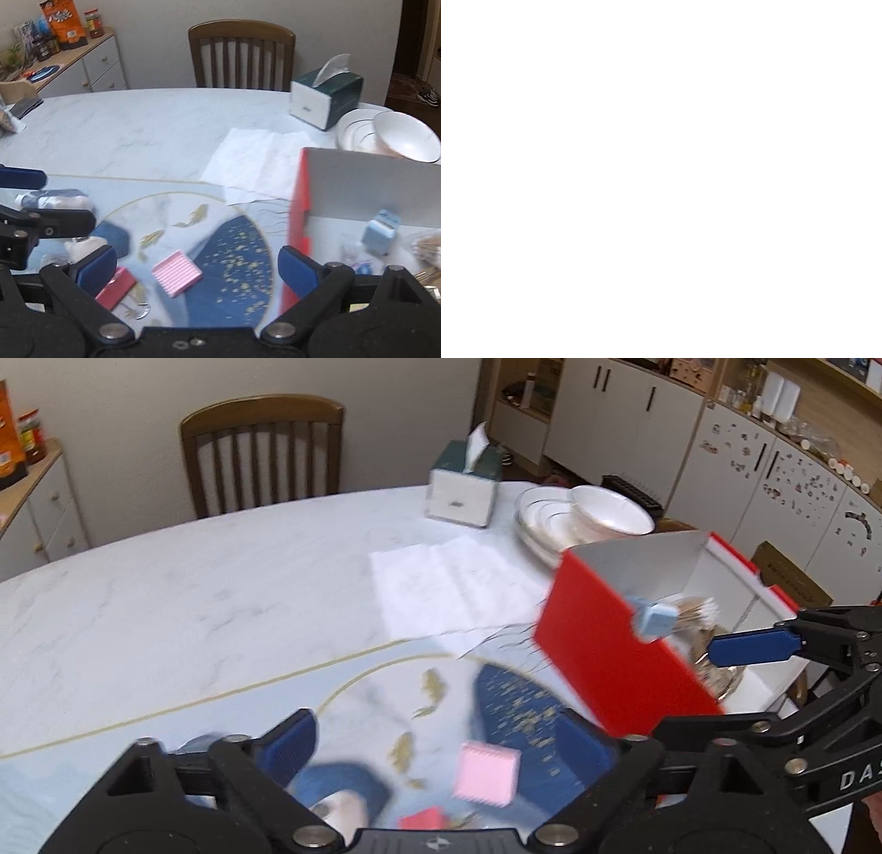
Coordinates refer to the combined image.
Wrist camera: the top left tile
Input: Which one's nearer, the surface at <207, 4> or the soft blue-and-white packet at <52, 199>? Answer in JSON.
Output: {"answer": "soft blue-and-white packet at <52, 199>"}
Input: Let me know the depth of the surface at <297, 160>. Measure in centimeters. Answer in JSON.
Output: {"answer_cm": 42.9}
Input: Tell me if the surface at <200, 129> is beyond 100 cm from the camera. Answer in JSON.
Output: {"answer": false}
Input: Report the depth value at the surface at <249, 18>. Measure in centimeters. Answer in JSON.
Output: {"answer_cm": 103.7}
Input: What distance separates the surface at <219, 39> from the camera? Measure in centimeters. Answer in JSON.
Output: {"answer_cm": 110.9}
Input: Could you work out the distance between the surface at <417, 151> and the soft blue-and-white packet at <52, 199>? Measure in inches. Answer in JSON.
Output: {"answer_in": 19.7}
